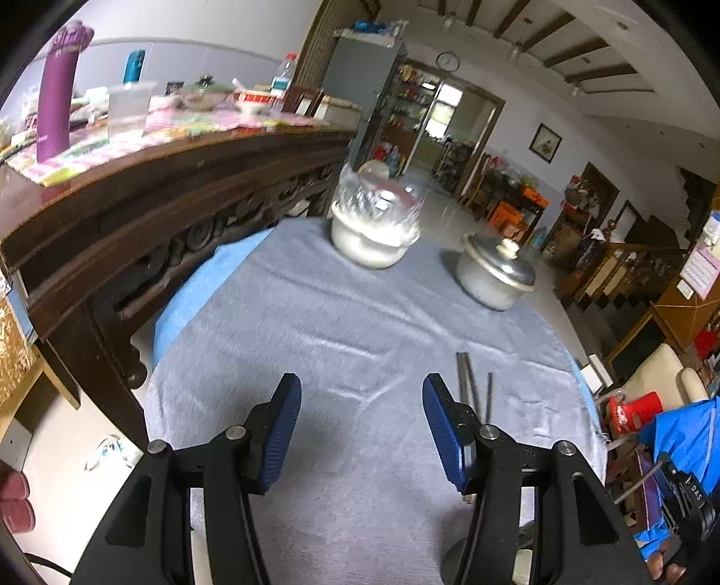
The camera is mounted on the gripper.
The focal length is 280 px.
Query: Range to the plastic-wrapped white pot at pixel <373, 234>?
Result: The plastic-wrapped white pot at pixel <373, 234> sits about 46.8 cm away.
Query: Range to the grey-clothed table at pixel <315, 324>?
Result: The grey-clothed table at pixel <315, 324> sits about 38.3 cm away.
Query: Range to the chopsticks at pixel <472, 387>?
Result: The chopsticks at pixel <472, 387> sits about 39.1 cm away.
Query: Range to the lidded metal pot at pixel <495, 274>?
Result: The lidded metal pot at pixel <495, 274> sits about 52.0 cm away.
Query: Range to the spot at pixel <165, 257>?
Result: The spot at pixel <165, 257> sits about 31.0 cm away.
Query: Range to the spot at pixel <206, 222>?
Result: The spot at pixel <206, 222> sits about 36.1 cm away.
